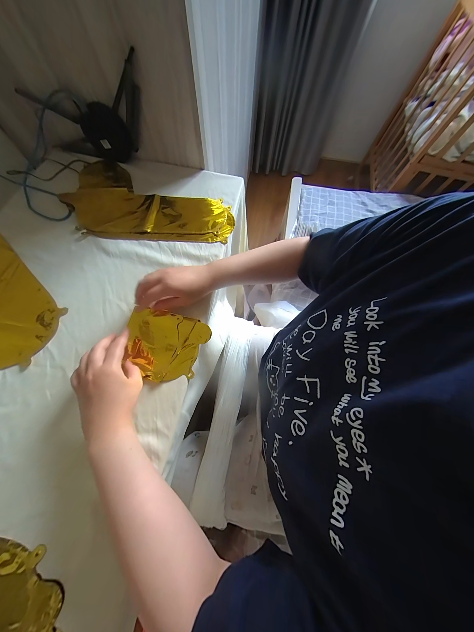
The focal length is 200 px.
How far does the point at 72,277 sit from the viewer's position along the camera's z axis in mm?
429

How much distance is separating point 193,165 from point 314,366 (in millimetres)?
616

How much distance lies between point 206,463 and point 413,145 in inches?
68.86

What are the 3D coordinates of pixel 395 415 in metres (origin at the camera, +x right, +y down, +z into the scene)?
(0.130, 0.081, 0.162)

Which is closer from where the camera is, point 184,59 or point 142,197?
point 184,59

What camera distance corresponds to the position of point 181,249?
1.516ft

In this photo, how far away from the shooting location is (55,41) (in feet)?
1.270

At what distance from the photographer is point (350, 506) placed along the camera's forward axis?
0.179 metres

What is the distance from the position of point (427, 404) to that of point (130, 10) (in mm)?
698

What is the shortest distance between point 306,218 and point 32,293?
105.1cm

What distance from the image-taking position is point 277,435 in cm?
29.0

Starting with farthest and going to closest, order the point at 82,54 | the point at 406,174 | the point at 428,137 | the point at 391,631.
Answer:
1. the point at 406,174
2. the point at 428,137
3. the point at 82,54
4. the point at 391,631

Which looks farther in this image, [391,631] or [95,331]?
[95,331]

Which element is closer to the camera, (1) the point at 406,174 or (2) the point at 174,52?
(2) the point at 174,52

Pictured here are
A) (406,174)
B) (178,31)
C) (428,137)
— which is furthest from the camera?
(406,174)

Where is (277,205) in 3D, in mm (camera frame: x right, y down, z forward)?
(315, -852, 1538)

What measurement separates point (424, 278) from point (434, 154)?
4.518ft

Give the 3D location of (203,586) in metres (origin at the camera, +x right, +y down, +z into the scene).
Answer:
(-0.036, 0.289, 0.213)

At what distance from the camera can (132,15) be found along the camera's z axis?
0.346 metres

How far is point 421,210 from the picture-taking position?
222mm

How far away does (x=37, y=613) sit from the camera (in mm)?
249

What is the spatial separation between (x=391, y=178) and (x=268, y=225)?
823 mm

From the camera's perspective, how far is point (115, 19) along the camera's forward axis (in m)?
0.353
